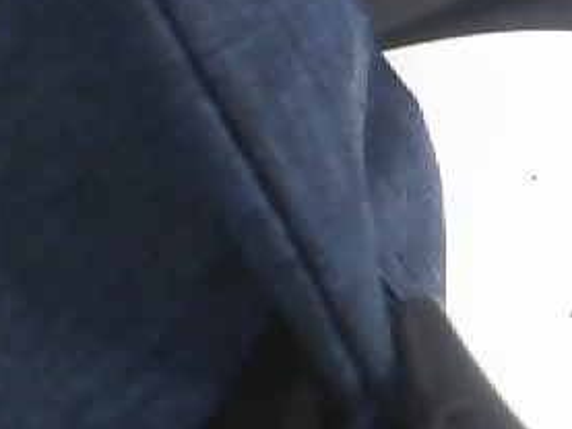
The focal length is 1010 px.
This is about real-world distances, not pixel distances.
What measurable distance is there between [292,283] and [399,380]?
0.66 inches

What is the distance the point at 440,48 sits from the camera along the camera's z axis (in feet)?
1.098

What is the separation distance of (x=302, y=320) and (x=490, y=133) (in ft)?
0.862

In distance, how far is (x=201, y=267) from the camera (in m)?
0.101

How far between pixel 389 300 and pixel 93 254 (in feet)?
0.105

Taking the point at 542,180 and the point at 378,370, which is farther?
the point at 542,180

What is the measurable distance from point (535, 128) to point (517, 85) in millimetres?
17

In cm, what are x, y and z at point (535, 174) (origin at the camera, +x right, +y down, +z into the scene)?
(8.7, -1.4, 34.9)

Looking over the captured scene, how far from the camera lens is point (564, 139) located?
1.150ft

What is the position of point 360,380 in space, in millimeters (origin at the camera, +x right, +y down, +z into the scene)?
(7, 15, 95)

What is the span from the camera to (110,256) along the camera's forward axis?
0.333ft

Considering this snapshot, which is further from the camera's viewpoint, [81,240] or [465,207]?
[465,207]

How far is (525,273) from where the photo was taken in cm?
35.2

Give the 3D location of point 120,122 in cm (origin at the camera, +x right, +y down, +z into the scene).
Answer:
(-1.5, -0.9, 9.4)

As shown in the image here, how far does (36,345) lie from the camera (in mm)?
104

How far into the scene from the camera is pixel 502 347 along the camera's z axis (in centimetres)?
35.2

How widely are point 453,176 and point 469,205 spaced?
0.038 ft

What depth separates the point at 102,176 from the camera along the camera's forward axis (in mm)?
98

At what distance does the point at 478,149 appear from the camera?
0.343m

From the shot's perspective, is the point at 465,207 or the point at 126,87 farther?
the point at 465,207
